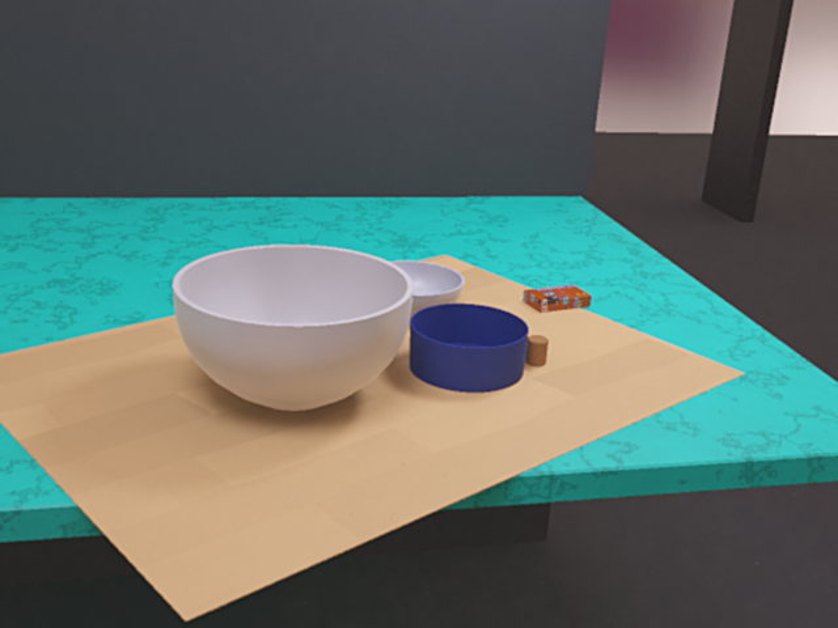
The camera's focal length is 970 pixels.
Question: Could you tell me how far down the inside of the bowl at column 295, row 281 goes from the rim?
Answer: 101 millimeters.

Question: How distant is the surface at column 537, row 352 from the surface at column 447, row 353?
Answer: 110 millimeters.

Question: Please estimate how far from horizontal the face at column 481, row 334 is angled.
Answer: 88°.

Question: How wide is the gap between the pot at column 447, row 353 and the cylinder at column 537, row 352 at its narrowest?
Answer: 5 millimeters.

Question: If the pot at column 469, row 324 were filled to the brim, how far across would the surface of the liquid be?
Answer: 109 millimeters.

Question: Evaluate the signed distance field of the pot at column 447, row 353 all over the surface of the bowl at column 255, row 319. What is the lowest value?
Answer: 25 millimeters.

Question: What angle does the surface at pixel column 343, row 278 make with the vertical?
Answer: 7°.

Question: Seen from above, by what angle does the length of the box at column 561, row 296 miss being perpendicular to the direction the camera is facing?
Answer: 24°.

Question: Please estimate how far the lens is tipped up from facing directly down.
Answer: 69°.

